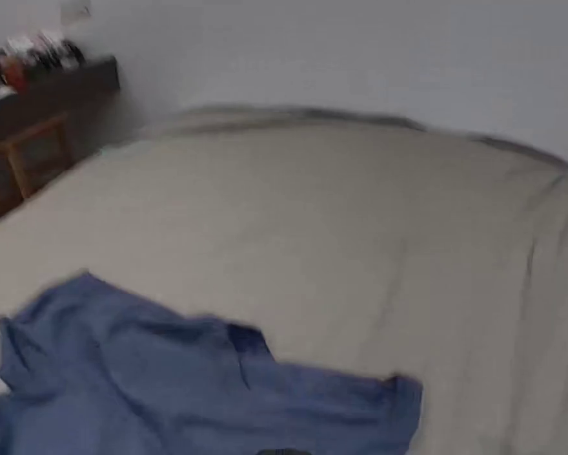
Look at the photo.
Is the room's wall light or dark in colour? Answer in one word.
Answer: Light
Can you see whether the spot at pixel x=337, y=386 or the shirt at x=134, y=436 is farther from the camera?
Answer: the spot at pixel x=337, y=386
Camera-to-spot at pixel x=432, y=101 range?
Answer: 104 centimetres
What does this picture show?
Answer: A blue garment lies on a wide surface covered in beige-grey fabric, with a pale wall behind it and a dark shelf or desk holding some items at the left.
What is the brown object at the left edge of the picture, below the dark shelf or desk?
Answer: It is a piece of wooden furniture that looks like a chair or stool.
